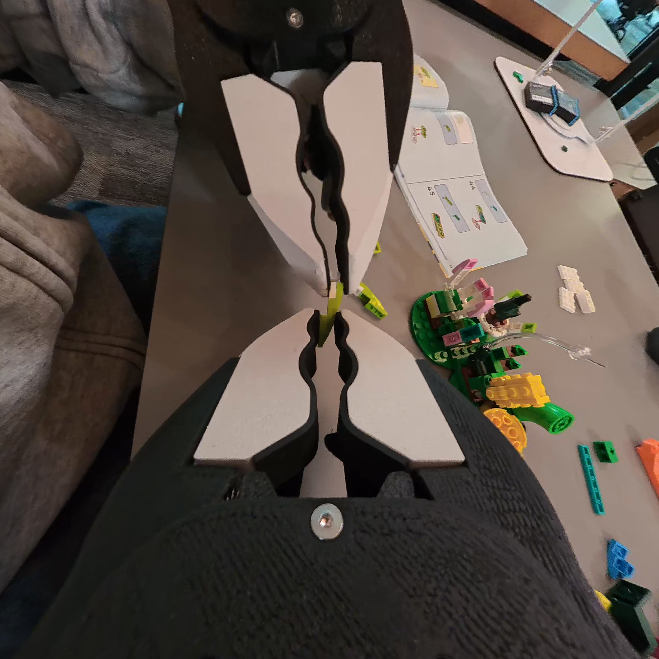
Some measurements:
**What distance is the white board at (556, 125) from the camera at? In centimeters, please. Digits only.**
41.0

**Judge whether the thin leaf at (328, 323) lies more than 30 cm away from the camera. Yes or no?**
No

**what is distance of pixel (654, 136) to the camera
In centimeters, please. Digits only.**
190.4

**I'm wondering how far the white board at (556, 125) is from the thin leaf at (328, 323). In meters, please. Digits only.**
0.530

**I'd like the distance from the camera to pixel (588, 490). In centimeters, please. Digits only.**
21.6

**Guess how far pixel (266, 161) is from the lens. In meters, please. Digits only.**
0.111

